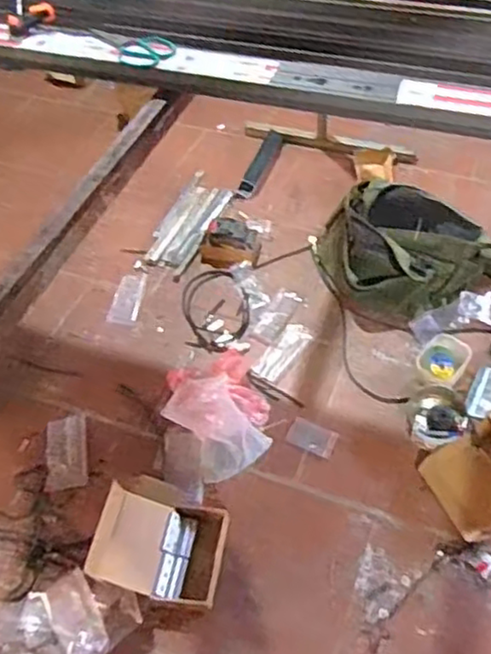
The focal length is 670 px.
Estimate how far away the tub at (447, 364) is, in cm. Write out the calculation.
Endpoints: (415, 360), (471, 360)
True span ≈ 14.5 cm
Span in pixels = 471 − 415 = 56 px
Distance = focal length × true span ÷ span in pixels = 670 × 14.5 ÷ 56 = 173.5 cm
